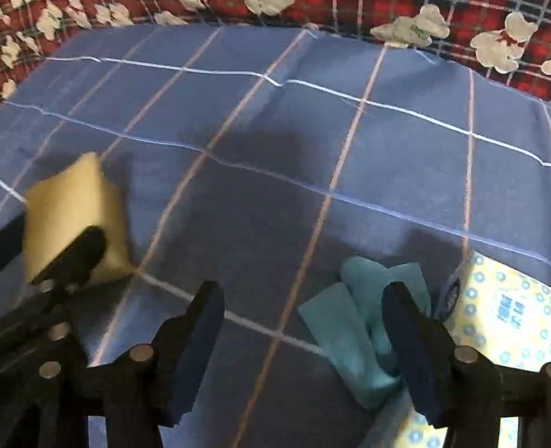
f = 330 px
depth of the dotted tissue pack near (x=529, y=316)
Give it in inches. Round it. 4 in.
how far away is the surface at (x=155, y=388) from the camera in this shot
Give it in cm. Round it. 7 cm.
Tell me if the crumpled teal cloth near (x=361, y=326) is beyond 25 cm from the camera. No.
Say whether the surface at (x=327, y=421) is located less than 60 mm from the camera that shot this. No.
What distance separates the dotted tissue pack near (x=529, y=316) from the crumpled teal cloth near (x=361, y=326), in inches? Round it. 3 in.
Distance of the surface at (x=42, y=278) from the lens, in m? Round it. 0.11 m.
